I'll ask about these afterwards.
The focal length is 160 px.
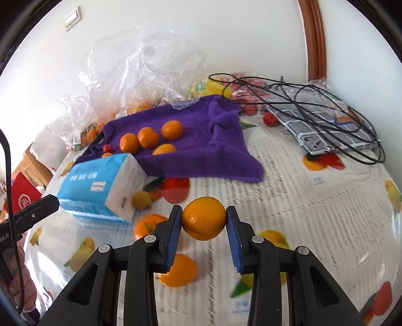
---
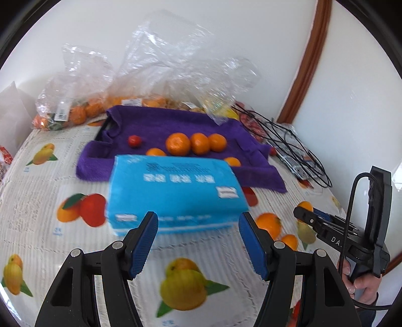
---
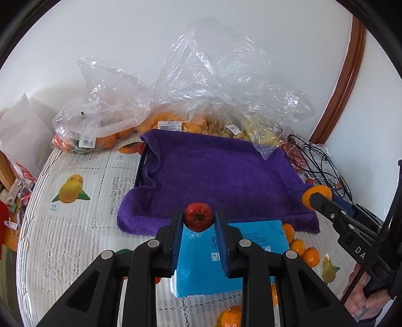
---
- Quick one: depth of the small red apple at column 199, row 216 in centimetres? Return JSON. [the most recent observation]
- {"estimate_cm": 11.3}
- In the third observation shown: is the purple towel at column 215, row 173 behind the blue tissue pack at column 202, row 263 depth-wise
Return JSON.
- {"estimate": true}
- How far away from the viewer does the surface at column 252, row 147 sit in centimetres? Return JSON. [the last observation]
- {"estimate_cm": 36.7}
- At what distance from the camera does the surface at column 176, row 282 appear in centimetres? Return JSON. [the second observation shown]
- {"estimate_cm": 13.8}
